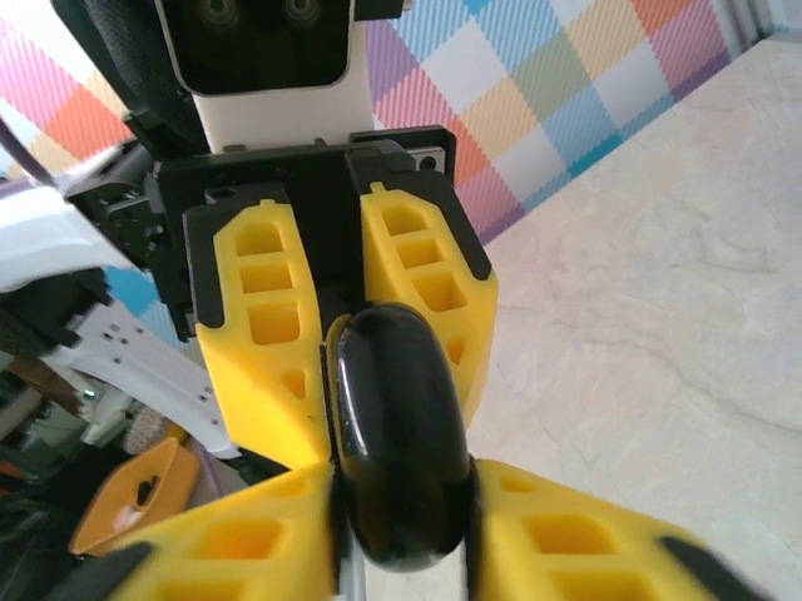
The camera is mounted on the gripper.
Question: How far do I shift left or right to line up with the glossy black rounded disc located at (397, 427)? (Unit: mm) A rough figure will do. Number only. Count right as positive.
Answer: -1

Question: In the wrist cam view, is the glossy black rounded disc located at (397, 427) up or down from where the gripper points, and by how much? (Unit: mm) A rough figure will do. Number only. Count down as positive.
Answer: -22

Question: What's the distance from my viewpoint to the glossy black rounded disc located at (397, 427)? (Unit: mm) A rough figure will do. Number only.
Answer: 75

